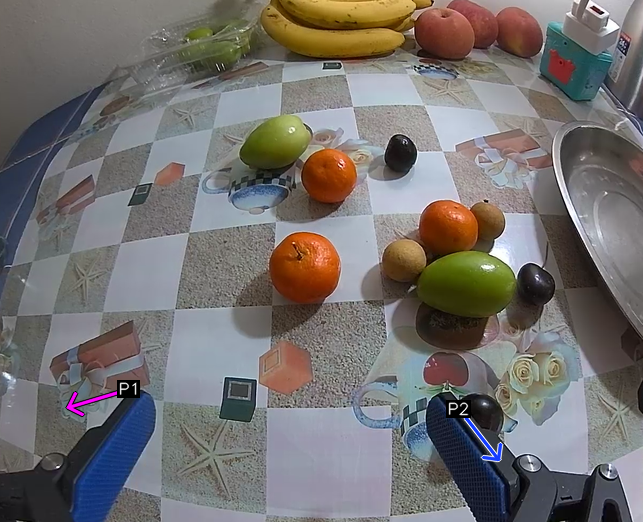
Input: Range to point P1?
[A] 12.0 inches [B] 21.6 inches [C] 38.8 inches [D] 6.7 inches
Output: D
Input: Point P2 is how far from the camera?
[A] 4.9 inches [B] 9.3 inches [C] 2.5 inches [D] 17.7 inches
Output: C
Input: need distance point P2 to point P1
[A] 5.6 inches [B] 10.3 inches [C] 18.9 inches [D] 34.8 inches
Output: B
